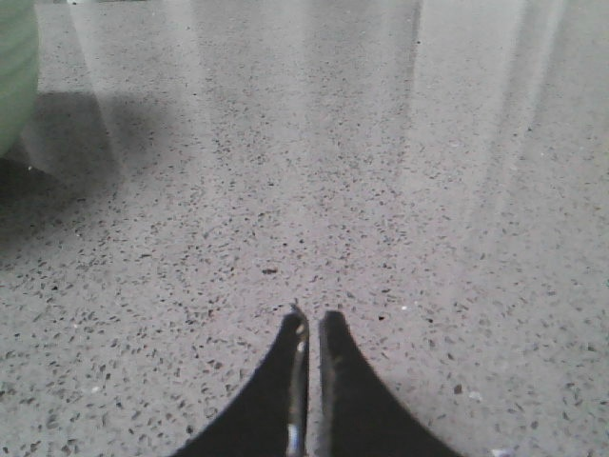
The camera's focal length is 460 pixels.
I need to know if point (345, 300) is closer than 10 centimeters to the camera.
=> No.
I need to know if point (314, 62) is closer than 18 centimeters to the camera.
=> No.
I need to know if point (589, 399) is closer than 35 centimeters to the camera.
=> Yes.
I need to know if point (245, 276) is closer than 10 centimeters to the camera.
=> No.
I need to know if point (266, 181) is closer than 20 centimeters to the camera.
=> No.
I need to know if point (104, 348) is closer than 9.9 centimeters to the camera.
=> No.
